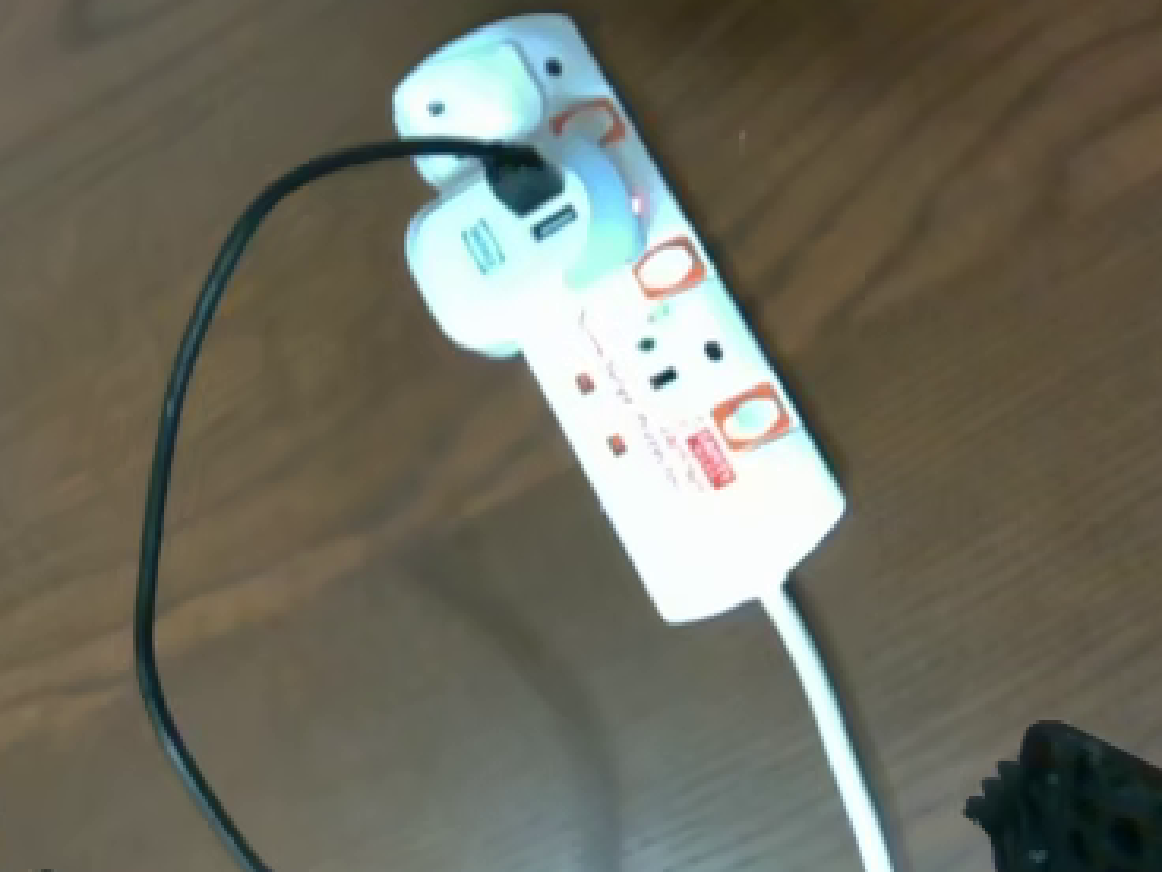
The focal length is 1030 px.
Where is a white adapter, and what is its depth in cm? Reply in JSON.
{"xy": [569, 276], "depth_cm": 29.8}
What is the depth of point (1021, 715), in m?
0.305
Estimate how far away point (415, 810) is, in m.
0.360
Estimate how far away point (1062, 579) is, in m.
0.304
